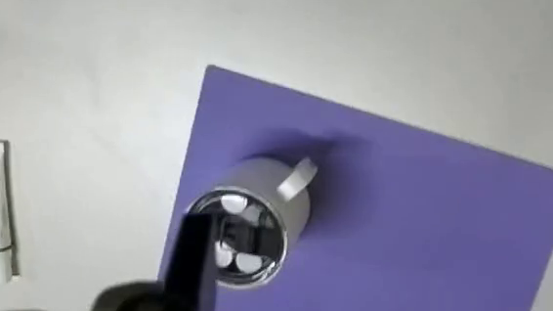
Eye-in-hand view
Prompt: Work out how far the lid located at (248, 238) is from the camera's viewpoint.
a: 0.848 metres b: 1.301 metres c: 0.553 metres
Response: c

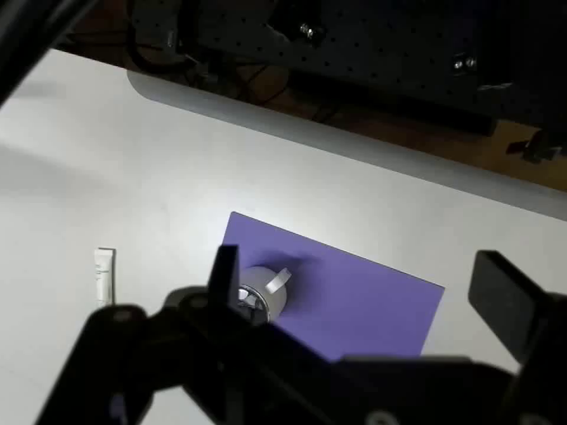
Prompt: Work out how far the lid located at (251, 300) is from the camera's viewpoint.
a: 0.577 metres b: 0.301 metres
Response: a

